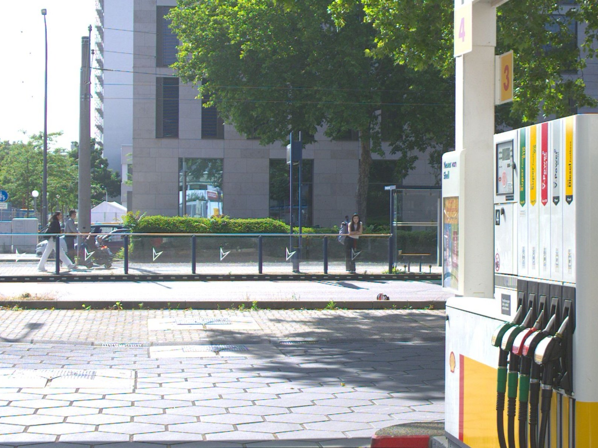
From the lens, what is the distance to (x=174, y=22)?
7060 centimetres

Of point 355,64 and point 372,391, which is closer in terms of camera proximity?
point 372,391

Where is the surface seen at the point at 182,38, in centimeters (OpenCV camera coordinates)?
(-642, -1019, 7068)

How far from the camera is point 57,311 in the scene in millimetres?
19675

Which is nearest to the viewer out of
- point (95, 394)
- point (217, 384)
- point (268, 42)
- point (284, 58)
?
point (95, 394)

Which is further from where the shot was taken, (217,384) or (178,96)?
(178,96)

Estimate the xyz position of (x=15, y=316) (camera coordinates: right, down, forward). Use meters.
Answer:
(-4.17, 1.35, 18.82)

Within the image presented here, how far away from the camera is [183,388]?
11.7 metres

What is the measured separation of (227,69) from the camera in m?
55.6

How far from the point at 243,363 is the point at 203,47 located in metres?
44.4

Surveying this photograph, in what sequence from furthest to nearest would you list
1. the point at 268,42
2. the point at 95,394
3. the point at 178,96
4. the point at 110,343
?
the point at 178,96, the point at 268,42, the point at 110,343, the point at 95,394

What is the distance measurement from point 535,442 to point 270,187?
65142mm

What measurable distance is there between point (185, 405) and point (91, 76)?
101 feet

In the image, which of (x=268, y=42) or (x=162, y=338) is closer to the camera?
(x=162, y=338)

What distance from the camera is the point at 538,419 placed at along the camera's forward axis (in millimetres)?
5654

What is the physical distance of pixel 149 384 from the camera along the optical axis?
12142 mm

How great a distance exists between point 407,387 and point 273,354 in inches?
133

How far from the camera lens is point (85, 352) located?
15.1 meters

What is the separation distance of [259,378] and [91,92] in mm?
28979

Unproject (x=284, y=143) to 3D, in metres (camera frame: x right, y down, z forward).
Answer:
(-0.79, -4.43, 71.02)

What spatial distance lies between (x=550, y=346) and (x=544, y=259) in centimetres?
50

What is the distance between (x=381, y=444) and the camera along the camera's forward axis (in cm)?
866

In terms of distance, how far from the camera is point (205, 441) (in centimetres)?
883
